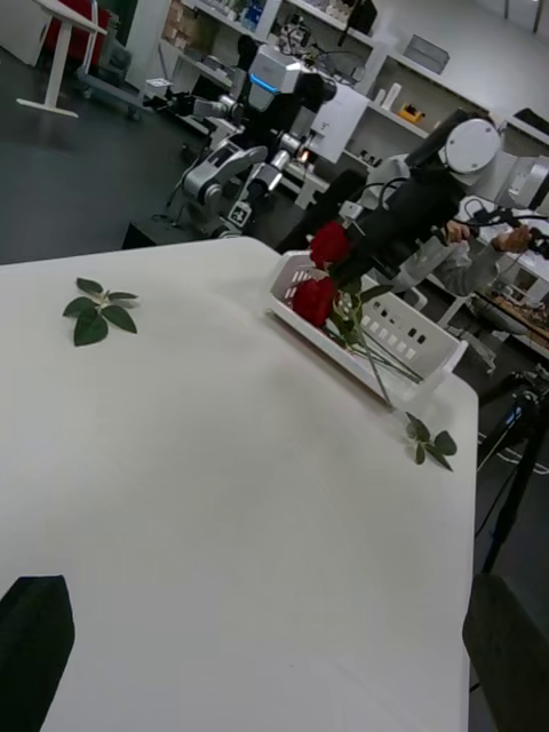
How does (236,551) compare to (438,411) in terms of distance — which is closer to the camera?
(236,551)

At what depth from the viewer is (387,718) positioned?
36.4 centimetres

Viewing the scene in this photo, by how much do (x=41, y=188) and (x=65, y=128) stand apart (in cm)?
145.5

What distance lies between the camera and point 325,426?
663mm

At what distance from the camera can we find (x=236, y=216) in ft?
6.84

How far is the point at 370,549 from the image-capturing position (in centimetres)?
50.6

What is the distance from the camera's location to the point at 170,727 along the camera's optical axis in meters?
0.29

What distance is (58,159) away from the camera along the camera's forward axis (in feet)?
10.46

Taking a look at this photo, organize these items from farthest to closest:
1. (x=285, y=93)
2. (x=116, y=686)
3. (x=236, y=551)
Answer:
(x=285, y=93) → (x=236, y=551) → (x=116, y=686)

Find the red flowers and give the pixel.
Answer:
(313, 300)

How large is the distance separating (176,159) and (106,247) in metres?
2.70

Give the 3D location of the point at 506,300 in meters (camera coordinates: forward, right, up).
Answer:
(2.990, 1.569, 0.445)

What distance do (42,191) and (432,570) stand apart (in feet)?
9.71

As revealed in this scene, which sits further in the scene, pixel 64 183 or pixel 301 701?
pixel 64 183

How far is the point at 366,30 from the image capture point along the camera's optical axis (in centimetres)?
492.2

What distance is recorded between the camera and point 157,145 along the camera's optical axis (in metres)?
4.80

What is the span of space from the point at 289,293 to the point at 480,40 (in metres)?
5.46

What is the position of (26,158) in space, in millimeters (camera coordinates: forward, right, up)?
(2937, -1621, 1379)
